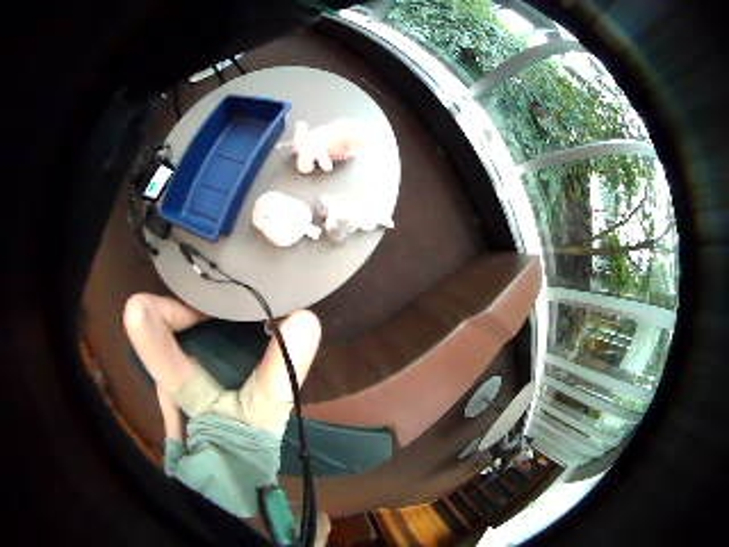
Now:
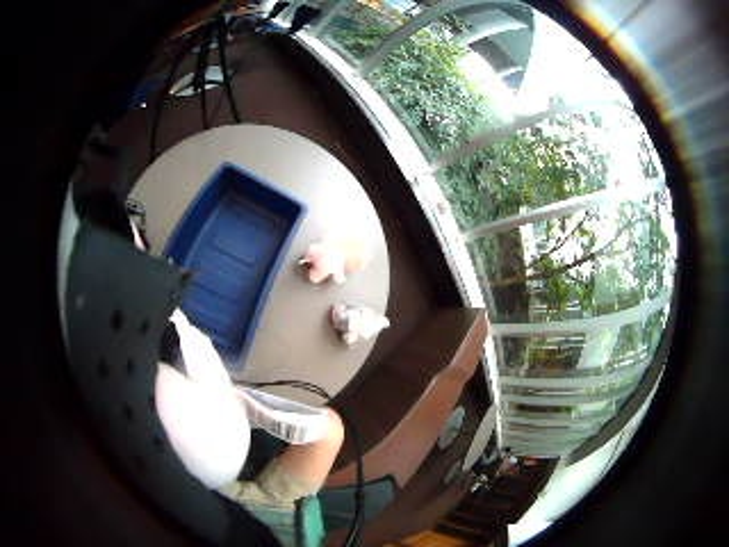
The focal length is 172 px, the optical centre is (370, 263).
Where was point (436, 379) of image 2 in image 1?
[465, 323]
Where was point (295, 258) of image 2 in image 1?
[284, 152]
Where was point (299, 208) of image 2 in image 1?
[281, 106]
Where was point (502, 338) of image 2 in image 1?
[557, 306]
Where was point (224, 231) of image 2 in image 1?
[230, 144]
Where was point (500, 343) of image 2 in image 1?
[554, 311]
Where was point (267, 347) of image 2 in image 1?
[254, 234]
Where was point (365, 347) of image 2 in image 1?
[360, 250]
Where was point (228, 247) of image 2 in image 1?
[232, 154]
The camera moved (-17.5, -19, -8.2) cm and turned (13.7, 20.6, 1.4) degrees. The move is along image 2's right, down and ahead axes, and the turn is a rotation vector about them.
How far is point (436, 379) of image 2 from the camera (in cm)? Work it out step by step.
In image 1: (465, 323)
Lens distortion: too large to triangulate
Depth ~ 74.5 cm
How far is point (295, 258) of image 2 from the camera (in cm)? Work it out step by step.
In image 1: (284, 152)
Lens distortion: too large to triangulate
Depth ~ 43.4 cm
